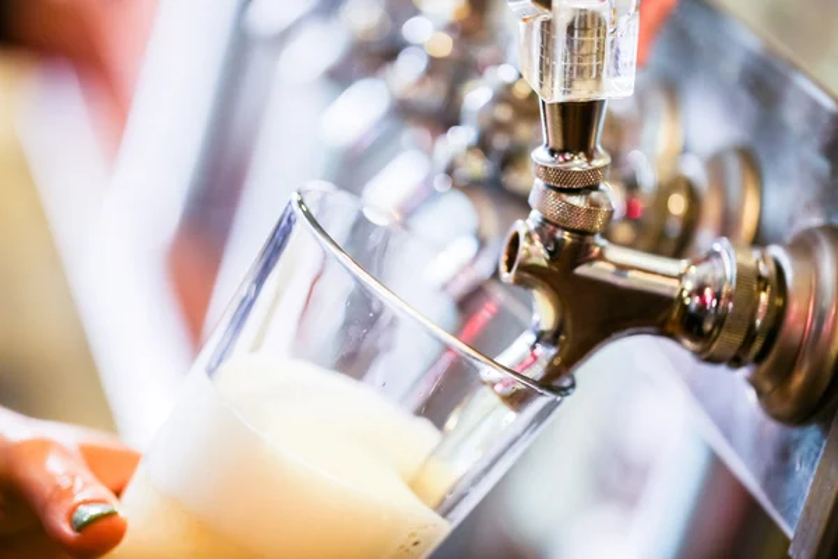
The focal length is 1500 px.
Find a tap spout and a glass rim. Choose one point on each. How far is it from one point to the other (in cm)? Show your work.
Tap spout: pixel (637, 296), depth ≈ 40.7 cm
Glass rim: pixel (391, 296), depth ≈ 37.8 cm
Offset in the image plane ≈ 6.6 cm
Depth offset = 40.7 - 37.8 = 2.9 cm
Distance = sqrt(offset in the image plane^2 + depth offset^2) = sqrt(6.6^2 + 2.9^2) = 7.2 cm
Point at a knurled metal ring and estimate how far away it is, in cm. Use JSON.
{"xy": [738, 305], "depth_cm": 39.9}
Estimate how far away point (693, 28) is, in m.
0.503
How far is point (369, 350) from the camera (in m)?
0.396
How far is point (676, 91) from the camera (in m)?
0.518
